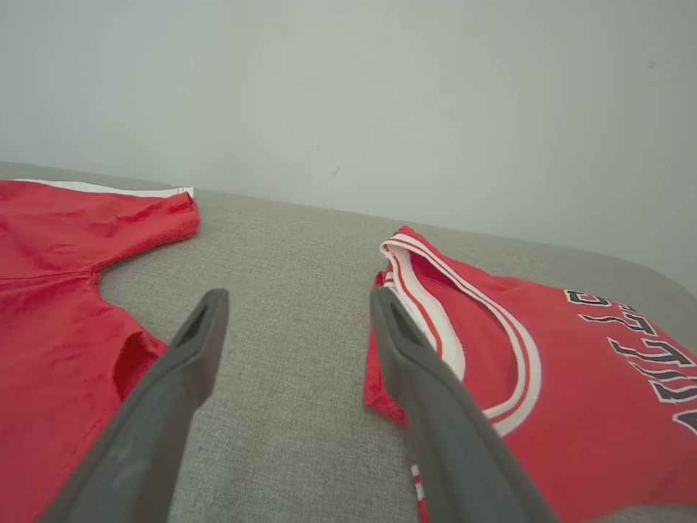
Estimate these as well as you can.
At what distance from the camera does the spot at x=621, y=240 appear?
The camera is 59.5 centimeters from the spot at x=621, y=240.
Quick check: how far is the spot at x=621, y=240 from the spot at x=303, y=357?
approx 59.6 centimeters
how far is the spot at x=202, y=153 from the spot at x=520, y=99 in real life
I get 49.0 centimeters.
Estimate, in the real 3D scene, the distance from the spot at x=616, y=315 to the spot at x=250, y=311.
It's about 26.4 centimeters.
depth of the spot at x=616, y=315
Looks like 27.6 centimeters.
Please identify which of the spot at x=438, y=417 and the spot at x=250, y=311 is nearest the camera.
the spot at x=438, y=417
